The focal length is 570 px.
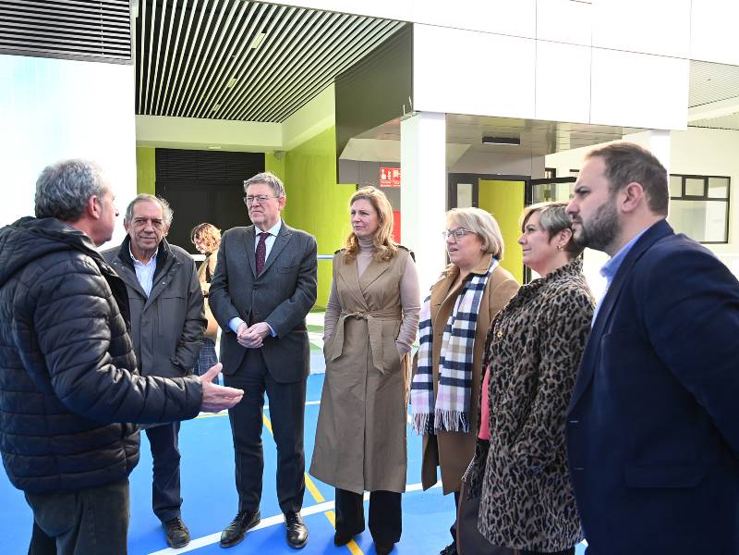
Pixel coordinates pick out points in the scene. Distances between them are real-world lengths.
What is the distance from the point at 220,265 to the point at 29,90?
3384 mm

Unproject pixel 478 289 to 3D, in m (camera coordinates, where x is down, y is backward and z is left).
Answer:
(0.05, -2.43, -0.47)

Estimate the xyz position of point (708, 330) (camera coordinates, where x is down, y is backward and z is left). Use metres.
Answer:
(0.10, -1.11, -0.67)

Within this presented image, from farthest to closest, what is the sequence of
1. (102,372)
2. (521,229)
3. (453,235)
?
(453,235), (521,229), (102,372)

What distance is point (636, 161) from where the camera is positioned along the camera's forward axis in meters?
1.35

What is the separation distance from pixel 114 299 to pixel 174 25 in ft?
19.6

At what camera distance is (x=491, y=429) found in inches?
73.3

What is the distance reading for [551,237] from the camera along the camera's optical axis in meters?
1.90

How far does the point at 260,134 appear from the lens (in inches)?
492

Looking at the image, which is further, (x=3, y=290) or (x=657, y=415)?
(x=3, y=290)

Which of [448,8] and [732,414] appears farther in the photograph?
[448,8]

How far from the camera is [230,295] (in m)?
2.97

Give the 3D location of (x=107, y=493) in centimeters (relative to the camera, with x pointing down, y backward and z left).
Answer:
(63, -164, 76)

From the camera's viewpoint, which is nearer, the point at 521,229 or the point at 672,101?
the point at 521,229

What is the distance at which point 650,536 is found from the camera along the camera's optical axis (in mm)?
1227

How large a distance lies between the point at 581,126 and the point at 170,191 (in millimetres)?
9714

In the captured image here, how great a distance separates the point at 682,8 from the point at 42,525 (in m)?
8.55

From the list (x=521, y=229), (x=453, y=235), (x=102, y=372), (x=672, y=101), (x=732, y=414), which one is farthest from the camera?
(x=672, y=101)

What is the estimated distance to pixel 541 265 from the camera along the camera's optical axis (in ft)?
6.37

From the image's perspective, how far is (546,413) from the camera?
1.64m

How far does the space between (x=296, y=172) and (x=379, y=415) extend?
35.2 feet

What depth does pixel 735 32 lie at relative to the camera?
297 inches

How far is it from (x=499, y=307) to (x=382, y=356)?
640 mm
